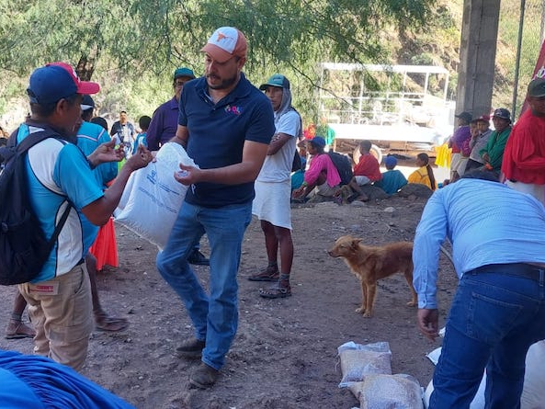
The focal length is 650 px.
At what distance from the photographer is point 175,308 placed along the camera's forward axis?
5.38 metres

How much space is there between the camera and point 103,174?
5241mm

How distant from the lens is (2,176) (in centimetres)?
278

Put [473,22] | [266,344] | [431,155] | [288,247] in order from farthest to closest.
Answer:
[431,155] > [473,22] > [288,247] > [266,344]

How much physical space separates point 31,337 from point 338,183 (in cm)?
825

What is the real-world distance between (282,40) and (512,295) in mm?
6946

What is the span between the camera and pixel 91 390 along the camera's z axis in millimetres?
1393

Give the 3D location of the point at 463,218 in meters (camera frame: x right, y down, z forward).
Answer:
(0.88, 0.06, 3.00)

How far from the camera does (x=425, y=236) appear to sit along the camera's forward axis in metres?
3.02

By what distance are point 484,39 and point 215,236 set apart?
33.9 feet

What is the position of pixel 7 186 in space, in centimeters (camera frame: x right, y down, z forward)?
(-112, -8, 277)

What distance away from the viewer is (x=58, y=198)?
2.87m

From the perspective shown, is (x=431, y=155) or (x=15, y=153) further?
(x=431, y=155)

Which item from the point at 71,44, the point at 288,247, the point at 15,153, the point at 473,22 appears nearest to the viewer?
the point at 15,153

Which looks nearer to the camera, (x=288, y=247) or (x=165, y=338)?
(x=165, y=338)

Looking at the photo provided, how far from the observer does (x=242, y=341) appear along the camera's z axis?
15.6 feet

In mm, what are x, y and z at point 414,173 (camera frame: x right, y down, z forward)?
(2940, -645, 13431)

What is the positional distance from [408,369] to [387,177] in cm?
849

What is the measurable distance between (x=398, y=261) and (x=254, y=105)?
236cm

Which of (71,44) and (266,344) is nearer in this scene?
(266,344)

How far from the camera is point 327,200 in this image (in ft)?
40.0

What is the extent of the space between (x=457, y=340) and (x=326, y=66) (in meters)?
9.77

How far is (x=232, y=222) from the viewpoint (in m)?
3.91
